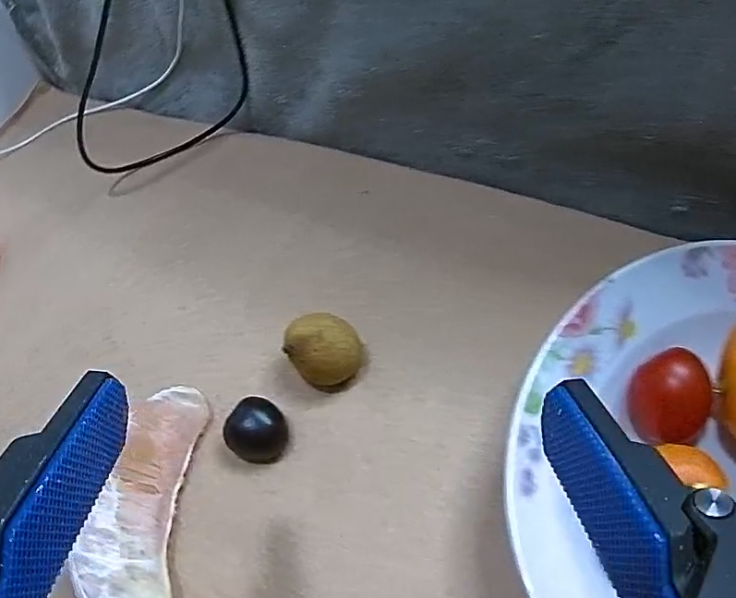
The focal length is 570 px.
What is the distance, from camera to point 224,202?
0.29 m

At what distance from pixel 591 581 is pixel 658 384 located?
0.07 m

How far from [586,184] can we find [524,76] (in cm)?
6.1

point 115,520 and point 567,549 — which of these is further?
point 115,520

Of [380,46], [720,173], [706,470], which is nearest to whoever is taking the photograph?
[706,470]

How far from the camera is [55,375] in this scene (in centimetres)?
24.2

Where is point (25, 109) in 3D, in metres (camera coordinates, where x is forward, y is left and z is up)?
(0.393, 0.285, 0.152)

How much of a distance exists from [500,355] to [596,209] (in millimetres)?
89

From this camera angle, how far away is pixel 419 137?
0.889 feet

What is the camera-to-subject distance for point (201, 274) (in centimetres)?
26.7

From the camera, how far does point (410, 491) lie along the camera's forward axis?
0.19 m

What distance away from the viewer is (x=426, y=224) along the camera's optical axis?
0.869 feet

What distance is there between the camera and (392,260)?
25.5 centimetres

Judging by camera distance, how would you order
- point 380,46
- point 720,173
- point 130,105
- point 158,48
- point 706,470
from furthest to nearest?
point 130,105 → point 158,48 → point 380,46 → point 720,173 → point 706,470

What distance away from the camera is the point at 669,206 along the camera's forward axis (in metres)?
0.23

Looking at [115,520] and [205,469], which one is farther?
[205,469]

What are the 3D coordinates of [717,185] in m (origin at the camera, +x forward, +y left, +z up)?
(0.203, -0.148, 0.043)

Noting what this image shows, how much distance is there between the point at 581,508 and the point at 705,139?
6.57 inches

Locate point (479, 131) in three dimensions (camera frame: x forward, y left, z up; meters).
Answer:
(0.250, -0.052, 0.076)

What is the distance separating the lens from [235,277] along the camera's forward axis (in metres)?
0.26

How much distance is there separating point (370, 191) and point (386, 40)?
79 mm

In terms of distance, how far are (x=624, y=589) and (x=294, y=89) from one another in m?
0.28

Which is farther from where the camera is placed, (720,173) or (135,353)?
(135,353)
